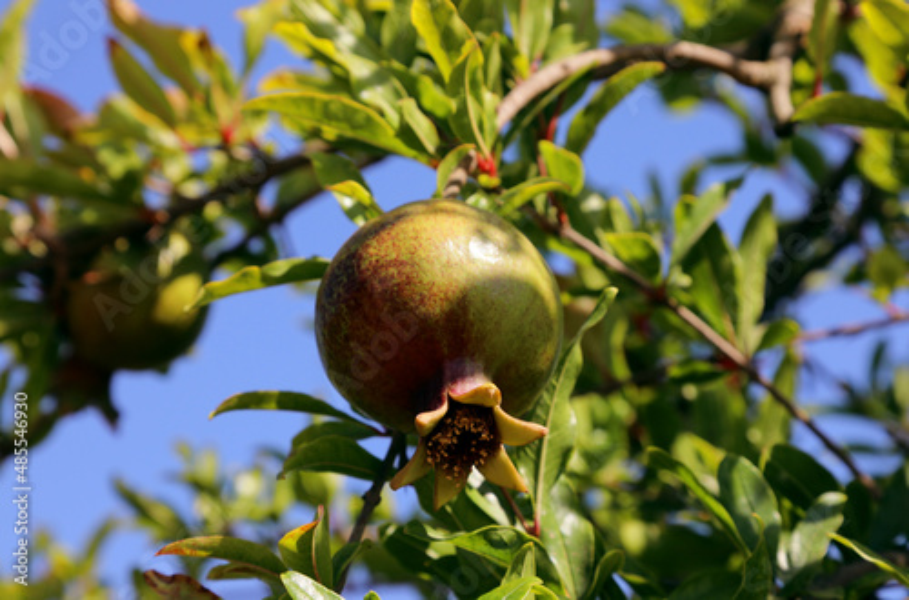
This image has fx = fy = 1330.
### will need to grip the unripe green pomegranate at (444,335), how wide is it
Close to 7.6 cm.

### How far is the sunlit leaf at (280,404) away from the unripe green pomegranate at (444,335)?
Straight line: 7.1 cm.

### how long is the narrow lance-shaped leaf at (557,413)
I'd say 6.9 cm.

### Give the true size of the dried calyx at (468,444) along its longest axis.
My estimate is 4.2 cm.

